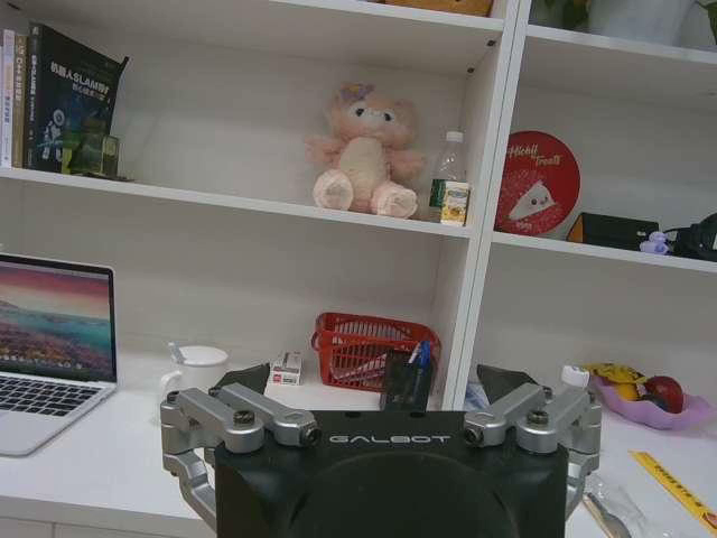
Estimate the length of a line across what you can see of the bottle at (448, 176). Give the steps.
Physical size ≈ 6.0 cm
Opposite edges: (434, 172), (464, 182)
Size in pixels = sqrt((464 - 434)^2 + (182 - 172)^2) = 32 px
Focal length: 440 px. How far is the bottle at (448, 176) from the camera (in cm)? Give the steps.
Depth = focal length * physical size / size in pixels = 440 * 6.0 / 32 = 82.5 cm
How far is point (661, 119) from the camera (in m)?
0.977
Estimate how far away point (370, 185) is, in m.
0.859
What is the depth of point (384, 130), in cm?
87.1
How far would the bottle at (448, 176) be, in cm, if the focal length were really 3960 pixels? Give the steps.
Depth = focal length * physical size / size in pixels = 3960 * 6.0 / 32 = 742.5 cm
